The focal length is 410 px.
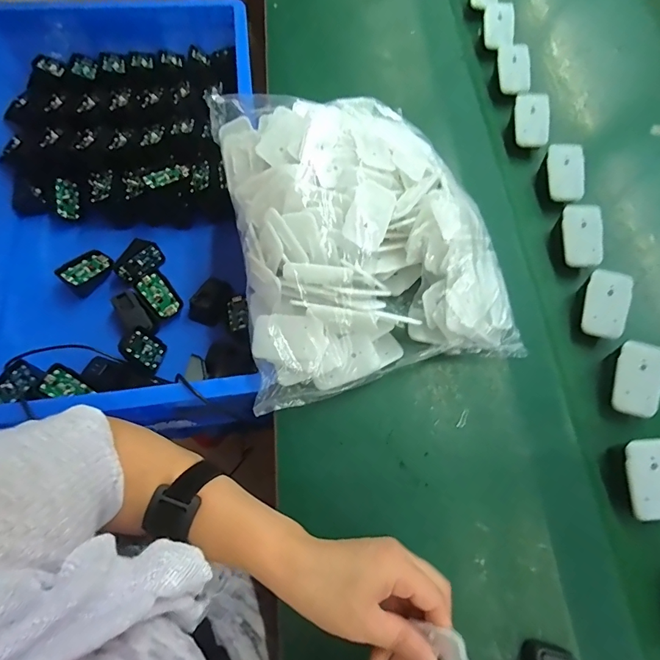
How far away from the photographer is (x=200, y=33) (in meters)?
0.658

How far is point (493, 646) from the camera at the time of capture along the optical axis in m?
0.355

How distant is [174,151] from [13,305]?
31.2cm

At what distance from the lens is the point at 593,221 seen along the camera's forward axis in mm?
474

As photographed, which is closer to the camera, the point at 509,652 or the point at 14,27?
the point at 509,652

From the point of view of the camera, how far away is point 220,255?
2.104 feet

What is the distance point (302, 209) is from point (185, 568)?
320mm

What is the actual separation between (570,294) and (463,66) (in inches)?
14.97

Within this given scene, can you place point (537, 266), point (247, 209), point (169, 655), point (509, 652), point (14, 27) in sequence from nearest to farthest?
point (169, 655)
point (509, 652)
point (247, 209)
point (537, 266)
point (14, 27)

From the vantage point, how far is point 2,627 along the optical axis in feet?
0.503

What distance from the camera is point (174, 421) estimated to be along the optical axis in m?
0.523

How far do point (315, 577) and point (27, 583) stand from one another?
16.4 cm

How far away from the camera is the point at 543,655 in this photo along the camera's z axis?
12.90 inches

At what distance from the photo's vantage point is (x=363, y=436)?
41.3 centimetres

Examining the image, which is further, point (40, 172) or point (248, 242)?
point (40, 172)

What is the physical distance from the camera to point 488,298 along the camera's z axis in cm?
42.0

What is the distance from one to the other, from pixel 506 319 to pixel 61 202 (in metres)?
0.638

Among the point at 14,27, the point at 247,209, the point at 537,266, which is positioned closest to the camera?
the point at 247,209

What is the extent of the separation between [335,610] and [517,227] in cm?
45.6

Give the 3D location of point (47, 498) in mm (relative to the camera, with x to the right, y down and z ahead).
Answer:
(-149, 89, 218)

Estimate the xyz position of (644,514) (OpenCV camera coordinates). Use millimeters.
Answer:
(281, 165, 368)

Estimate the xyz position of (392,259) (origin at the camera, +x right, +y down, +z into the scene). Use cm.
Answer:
(6.8, -7.7, 44.9)

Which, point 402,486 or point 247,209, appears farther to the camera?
point 247,209
